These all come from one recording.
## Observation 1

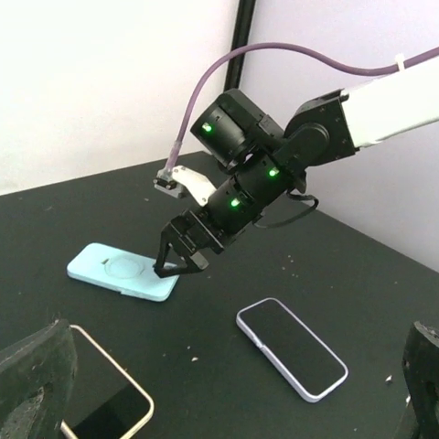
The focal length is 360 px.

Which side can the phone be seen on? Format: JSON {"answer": "right"}
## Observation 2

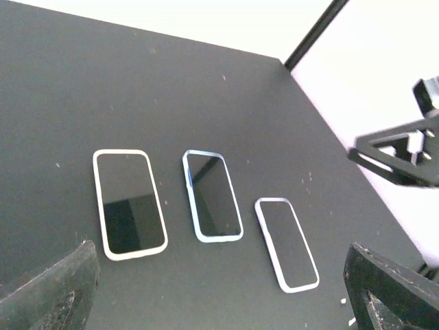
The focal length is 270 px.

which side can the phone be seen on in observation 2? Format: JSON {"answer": "left"}
